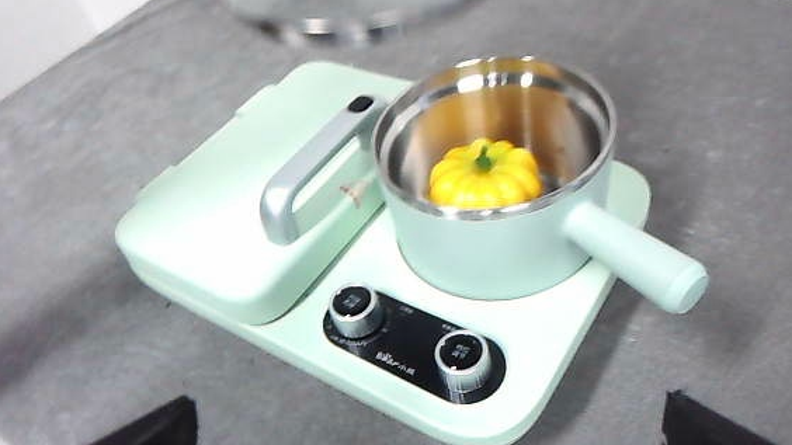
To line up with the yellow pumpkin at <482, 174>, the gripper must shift right.
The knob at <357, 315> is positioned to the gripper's left.
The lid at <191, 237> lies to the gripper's left.
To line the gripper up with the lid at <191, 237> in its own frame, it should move 0.173m to the left and 0.078m down.
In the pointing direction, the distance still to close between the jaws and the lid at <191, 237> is 0.333m.
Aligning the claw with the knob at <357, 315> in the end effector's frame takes 0.047m to the left and 0.108m down.
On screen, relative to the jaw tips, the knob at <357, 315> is higher.
